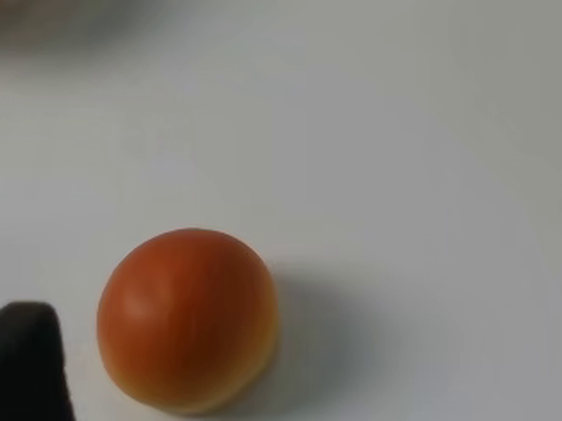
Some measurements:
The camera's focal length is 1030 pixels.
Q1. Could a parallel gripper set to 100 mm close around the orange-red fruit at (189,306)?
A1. yes

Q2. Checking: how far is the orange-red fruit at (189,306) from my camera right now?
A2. 0.353 m

